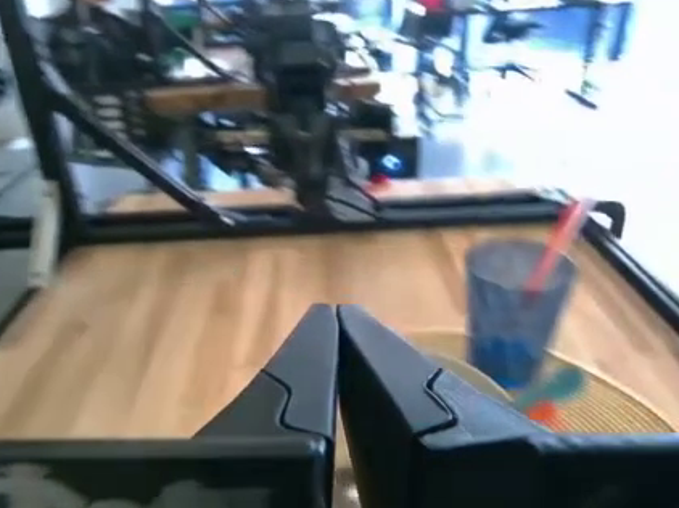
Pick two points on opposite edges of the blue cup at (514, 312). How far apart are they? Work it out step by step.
Actual size ≈ 7.3 cm
Endpoints: (469, 296), (555, 327)
Size in the image = √((555 - 469)² + (327 - 296)²) = 91 px
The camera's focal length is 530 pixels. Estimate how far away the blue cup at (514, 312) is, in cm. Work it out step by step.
Distance = focal length · actual size / size in the image = 530 · 7.3 / 91 = 42.5 cm
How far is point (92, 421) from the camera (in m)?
0.472
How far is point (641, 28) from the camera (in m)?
3.886
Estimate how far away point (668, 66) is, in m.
4.020
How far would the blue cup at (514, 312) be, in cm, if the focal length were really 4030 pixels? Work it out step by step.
Distance = focal length · actual size / size in the image = 4030 · 7.3 / 91 = 323.3 cm
